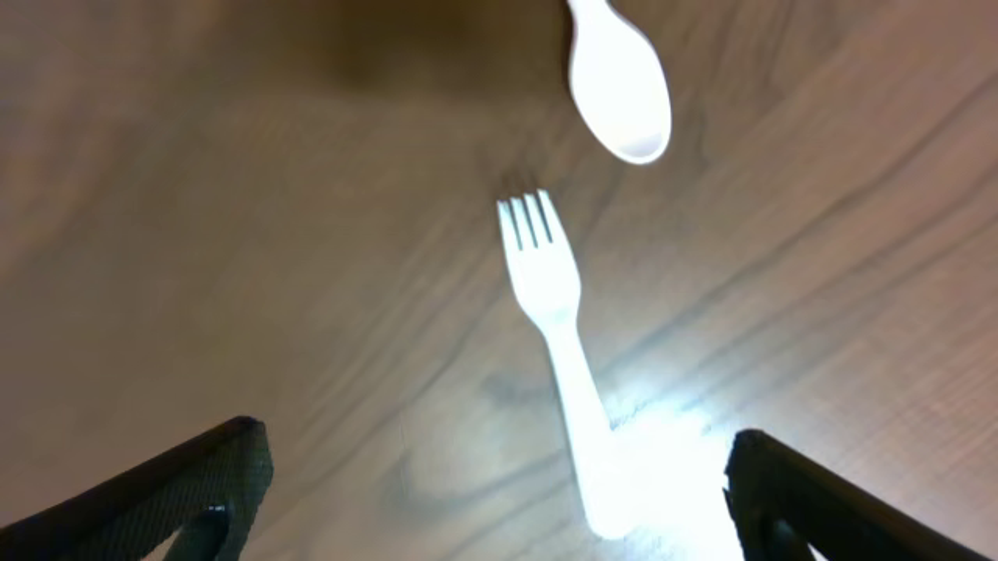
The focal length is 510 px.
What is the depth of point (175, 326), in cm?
21.4
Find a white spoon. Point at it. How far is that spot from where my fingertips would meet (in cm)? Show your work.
Where the fingertips would meet: at (493, 464), depth: about 9.5 cm
White spoon: at (615, 72), depth: about 18.2 cm
Ahead = object depth - fingertip depth = 18.2 - 9.5 = 8.7 cm
Right of the fingertips: about 4.4 cm
Down from the fingertips: about -10.9 cm
Distance = sqrt(ahead^2 + right^2 + down^2) = sqrt(8.7^2 + 4.4^2 + (-10.9)^2) = 14.6 cm
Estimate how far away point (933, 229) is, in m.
0.190
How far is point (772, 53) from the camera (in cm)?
17.9
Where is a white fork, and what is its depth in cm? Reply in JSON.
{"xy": [535, 242], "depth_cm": 19.8}
